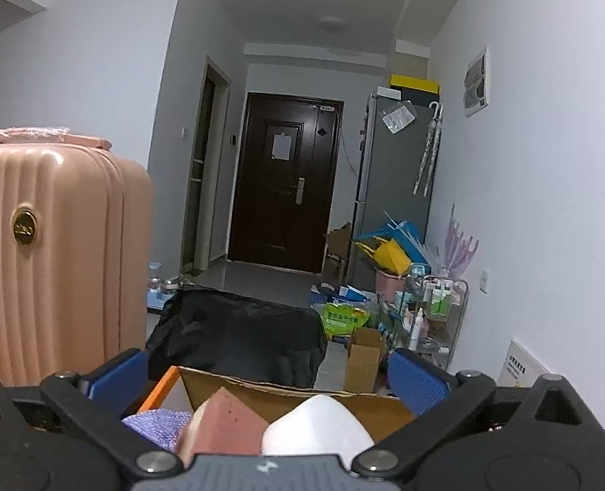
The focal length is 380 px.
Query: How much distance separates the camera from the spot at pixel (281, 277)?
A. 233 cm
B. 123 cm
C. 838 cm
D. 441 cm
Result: D
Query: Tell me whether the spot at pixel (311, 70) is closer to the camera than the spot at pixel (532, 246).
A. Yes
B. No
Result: B
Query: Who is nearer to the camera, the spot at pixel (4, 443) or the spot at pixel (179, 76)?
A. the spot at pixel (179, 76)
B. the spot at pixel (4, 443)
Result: B
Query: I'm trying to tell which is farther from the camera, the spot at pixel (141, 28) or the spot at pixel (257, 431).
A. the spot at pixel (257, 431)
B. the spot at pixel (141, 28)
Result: B
